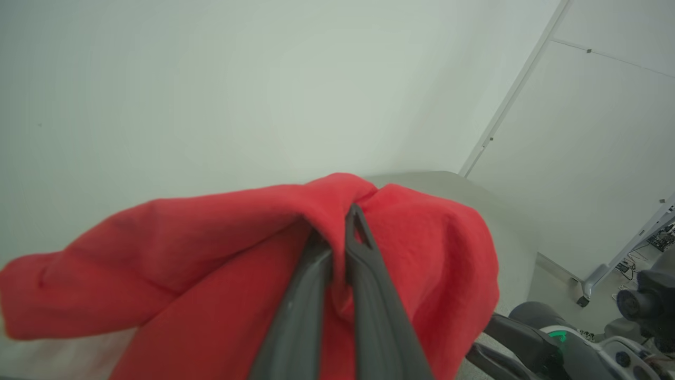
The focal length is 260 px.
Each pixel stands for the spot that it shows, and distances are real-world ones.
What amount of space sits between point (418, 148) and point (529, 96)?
29.64 inches

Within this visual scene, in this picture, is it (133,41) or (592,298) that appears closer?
(133,41)

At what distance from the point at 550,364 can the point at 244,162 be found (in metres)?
0.578

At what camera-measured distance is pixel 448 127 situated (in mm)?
1210

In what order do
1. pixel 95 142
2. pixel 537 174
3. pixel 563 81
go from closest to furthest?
pixel 95 142
pixel 563 81
pixel 537 174

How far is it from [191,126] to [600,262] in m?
2.178

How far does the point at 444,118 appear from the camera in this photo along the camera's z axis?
1.129 metres

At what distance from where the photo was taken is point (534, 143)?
137.5cm

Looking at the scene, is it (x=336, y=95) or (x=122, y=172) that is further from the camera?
(x=336, y=95)

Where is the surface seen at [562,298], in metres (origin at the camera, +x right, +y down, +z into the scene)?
(1.286, 0.554, 1.425)

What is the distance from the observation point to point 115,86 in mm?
341

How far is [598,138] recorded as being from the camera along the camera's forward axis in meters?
1.226

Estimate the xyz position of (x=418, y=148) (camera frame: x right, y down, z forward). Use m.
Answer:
(0.345, -0.239, 1.120)

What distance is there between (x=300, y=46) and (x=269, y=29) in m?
0.072

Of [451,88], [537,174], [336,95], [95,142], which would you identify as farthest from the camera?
[537,174]

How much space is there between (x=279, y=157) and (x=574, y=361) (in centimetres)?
60.2

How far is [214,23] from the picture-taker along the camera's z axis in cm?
38.0

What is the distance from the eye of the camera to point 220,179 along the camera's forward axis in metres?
0.552

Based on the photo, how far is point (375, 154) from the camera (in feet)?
3.017

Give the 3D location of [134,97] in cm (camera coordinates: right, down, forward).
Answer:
(-30.6, -15.7, 36.4)

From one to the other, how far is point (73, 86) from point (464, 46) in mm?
1061

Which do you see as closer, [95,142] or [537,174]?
[95,142]

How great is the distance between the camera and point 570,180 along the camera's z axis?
1.351 m
